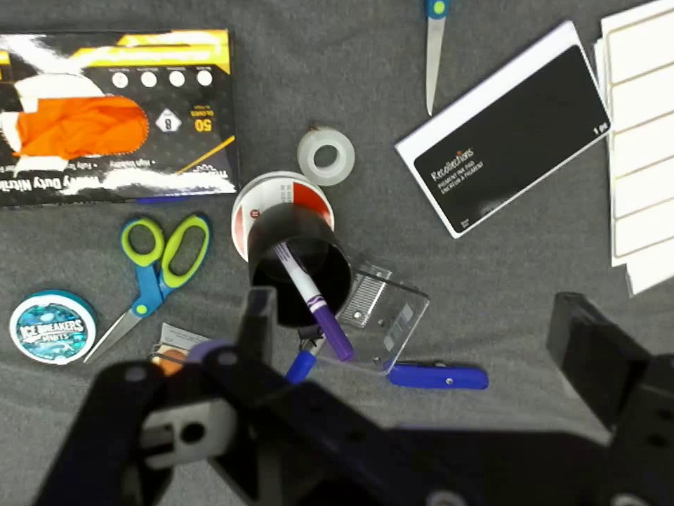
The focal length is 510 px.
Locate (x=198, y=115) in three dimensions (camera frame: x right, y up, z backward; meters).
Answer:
(-0.113, 0.112, -0.416)

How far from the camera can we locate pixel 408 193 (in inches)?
21.22

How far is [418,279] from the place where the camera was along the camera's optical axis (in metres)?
0.576

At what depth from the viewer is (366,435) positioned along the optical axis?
84mm

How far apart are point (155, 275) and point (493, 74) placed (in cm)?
39.2

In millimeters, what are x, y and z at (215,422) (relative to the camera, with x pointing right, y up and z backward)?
(-27, -37, -113)

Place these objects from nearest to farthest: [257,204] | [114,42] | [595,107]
1. [114,42]
2. [257,204]
3. [595,107]

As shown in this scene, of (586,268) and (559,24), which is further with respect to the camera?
(586,268)

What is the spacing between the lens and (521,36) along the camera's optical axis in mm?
502

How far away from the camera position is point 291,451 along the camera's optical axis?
89mm

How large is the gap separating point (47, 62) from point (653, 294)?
2.250 feet

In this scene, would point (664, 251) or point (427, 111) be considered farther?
point (664, 251)

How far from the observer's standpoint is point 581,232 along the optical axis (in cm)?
59.0

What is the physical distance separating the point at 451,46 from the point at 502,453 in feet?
1.546

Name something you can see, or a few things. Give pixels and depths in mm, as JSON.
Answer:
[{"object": "purple-capped white marker", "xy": [331, 329], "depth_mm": 390}]

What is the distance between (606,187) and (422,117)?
22.7 centimetres

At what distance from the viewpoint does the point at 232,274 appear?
0.545 meters

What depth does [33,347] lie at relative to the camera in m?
0.514
